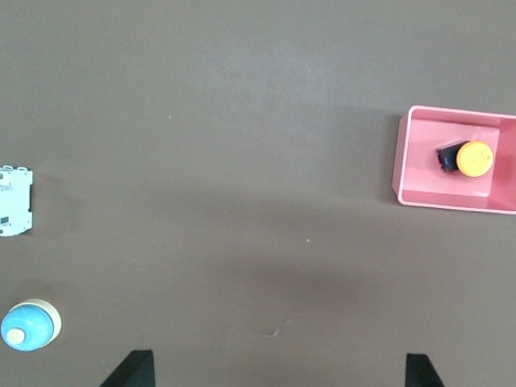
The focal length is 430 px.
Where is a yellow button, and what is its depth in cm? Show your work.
Pixel: (475, 156)
Edges: (456, 158), (493, 158)
Apparent size = 493 - 456 = 37 px
True size ≈ 4.0 cm
Depth = focal length · true size / apparent size = 430 · 4.0 / 37 = 46.5 cm
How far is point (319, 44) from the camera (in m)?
0.512
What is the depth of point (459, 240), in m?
0.557
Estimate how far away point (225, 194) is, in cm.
53.8
